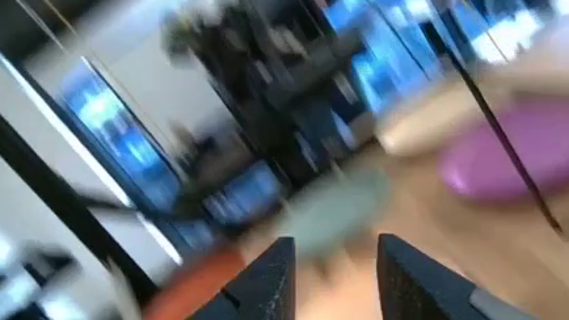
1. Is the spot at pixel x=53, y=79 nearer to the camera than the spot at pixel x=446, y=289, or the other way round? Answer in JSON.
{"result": "spot at pixel x=446, y=289"}
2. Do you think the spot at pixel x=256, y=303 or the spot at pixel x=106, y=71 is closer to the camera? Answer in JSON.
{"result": "spot at pixel x=256, y=303"}
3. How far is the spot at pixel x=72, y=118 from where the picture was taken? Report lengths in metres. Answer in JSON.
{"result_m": 3.506}
